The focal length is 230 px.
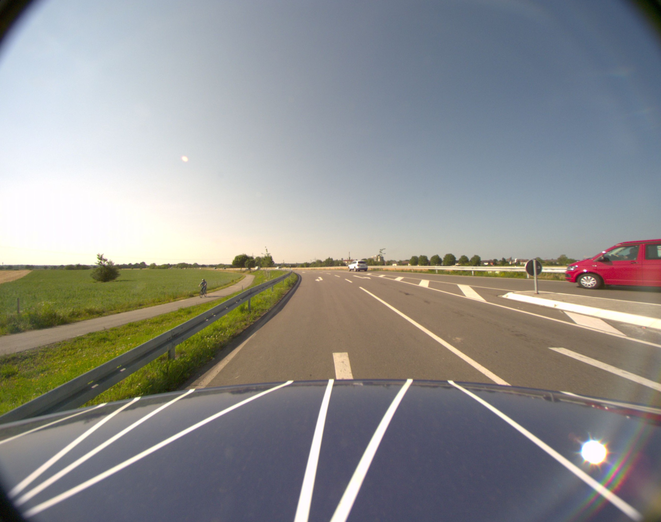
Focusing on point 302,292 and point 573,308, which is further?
point 302,292

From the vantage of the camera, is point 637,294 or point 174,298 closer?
point 637,294

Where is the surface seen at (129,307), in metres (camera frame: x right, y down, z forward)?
(-13.24, 2.87, 15.21)

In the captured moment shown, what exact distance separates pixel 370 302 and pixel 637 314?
22.6 ft

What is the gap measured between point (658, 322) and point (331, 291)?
10.5 metres

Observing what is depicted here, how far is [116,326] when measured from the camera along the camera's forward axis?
1005 centimetres

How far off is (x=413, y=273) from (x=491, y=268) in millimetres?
8746

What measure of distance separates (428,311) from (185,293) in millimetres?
22744

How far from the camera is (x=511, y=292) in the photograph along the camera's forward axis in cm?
1053

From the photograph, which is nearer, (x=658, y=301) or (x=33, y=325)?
(x=658, y=301)

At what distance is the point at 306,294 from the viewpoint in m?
12.1

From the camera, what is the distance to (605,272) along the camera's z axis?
930 cm

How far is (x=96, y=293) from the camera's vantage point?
79.5ft

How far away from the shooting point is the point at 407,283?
15.3 meters

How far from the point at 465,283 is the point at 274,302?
38.5ft

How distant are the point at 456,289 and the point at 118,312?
63.2 feet

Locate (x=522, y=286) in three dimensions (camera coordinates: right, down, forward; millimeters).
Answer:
(10240, 1210, 12469)

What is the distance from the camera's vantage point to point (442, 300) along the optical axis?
9149 millimetres

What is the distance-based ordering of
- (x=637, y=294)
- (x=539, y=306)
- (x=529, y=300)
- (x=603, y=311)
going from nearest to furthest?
(x=603, y=311), (x=539, y=306), (x=529, y=300), (x=637, y=294)

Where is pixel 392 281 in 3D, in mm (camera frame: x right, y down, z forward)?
(4512, 1310, 17223)

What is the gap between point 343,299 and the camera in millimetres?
10374

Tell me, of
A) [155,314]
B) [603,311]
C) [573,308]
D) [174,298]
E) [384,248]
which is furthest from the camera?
[384,248]

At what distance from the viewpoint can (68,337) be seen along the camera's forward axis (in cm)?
822
